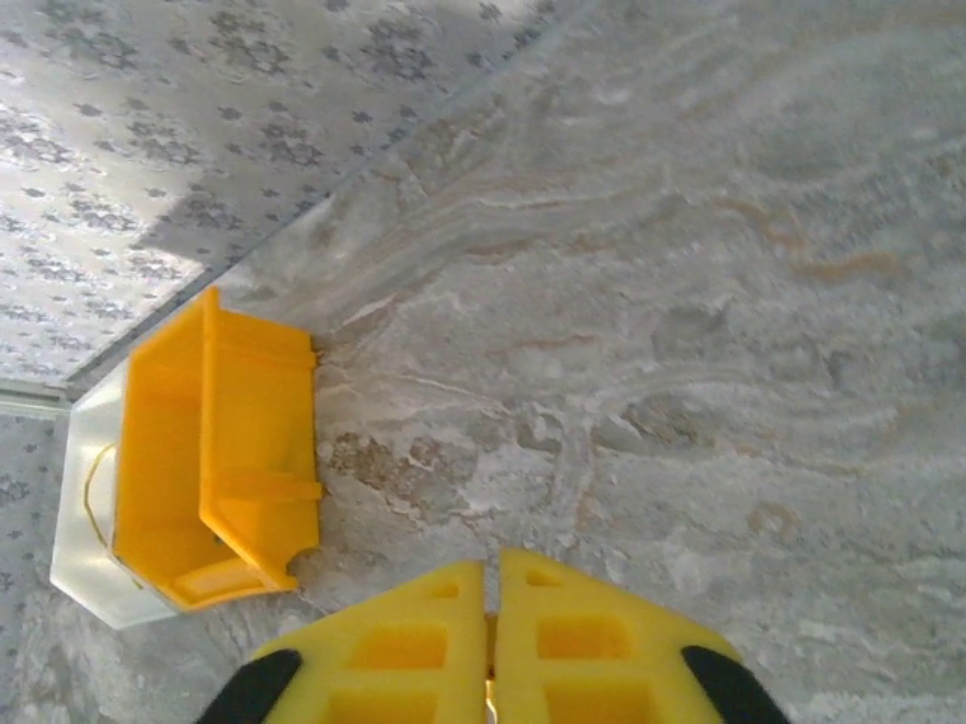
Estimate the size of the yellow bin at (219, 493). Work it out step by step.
Real size ≈ 18.1 cm
Opposite edges: (213, 602), (229, 313)
Apparent size = sqrt((229 - 213)^2 + (602 - 313)^2) = 289 px
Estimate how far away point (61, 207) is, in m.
0.467
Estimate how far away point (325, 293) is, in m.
0.417
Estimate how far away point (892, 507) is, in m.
0.181
